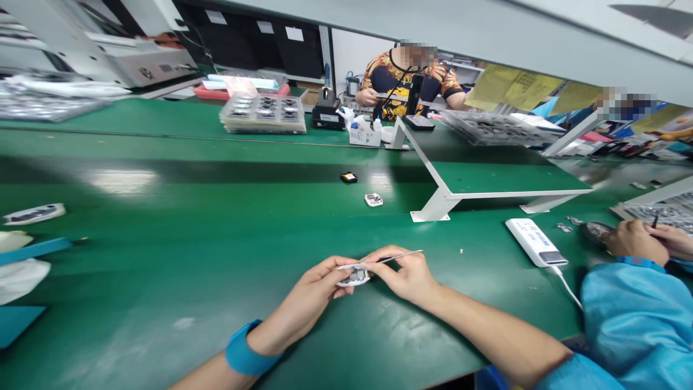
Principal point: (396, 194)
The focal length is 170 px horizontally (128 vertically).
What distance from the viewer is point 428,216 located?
393 mm

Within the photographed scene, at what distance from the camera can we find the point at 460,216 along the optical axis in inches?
17.94

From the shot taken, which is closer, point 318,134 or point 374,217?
point 374,217

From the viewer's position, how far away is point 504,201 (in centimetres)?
51.1

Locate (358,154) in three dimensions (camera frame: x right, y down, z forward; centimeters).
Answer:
(-13.9, -19.2, 62.3)

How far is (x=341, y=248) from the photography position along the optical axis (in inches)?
13.63

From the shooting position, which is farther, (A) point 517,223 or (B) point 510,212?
(B) point 510,212

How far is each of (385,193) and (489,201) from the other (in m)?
0.31

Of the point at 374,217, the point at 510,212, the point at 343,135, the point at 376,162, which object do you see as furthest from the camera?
the point at 343,135

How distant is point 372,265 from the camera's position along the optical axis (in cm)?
24.6

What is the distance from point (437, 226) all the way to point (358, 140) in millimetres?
487

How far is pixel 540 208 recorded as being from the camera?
51.2 centimetres

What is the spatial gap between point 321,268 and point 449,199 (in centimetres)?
26.0

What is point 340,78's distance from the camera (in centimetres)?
215.2

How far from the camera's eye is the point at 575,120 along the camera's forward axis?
3.110ft

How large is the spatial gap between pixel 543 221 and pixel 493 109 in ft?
1.69

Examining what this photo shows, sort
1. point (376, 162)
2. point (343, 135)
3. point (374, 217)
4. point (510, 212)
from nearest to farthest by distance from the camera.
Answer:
point (374, 217)
point (510, 212)
point (376, 162)
point (343, 135)

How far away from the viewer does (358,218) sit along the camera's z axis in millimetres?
395

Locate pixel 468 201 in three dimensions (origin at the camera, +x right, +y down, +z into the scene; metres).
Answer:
(0.202, 0.026, 0.483)

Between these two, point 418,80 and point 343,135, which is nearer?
point 418,80

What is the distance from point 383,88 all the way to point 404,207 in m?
0.96

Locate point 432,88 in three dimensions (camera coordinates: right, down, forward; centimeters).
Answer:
(19.9, -77.1, 94.1)

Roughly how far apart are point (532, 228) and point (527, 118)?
740mm
